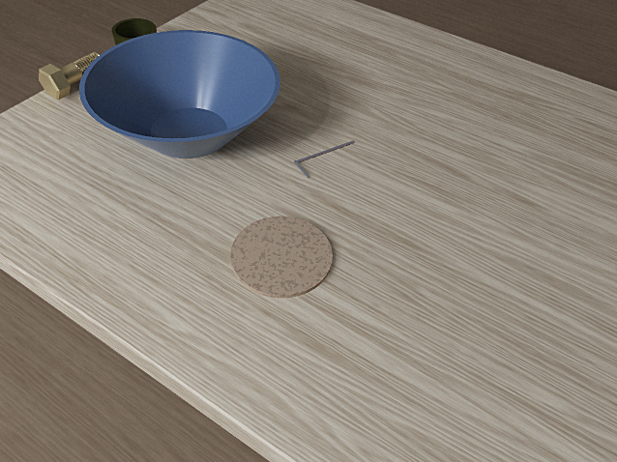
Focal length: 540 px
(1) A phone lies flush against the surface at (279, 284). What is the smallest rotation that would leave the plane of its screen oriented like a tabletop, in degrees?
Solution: 0 deg
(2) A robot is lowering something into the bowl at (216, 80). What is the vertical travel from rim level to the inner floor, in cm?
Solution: 6 cm
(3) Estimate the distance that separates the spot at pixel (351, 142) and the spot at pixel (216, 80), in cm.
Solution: 16 cm
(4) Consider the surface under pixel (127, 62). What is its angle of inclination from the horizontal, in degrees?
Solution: 51 deg
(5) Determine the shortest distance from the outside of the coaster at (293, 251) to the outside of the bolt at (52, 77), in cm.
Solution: 27 cm
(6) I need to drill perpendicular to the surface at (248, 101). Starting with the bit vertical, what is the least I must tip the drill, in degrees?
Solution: 50 deg
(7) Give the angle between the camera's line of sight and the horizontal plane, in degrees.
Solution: 48 deg
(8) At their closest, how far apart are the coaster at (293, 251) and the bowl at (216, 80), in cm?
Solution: 8 cm
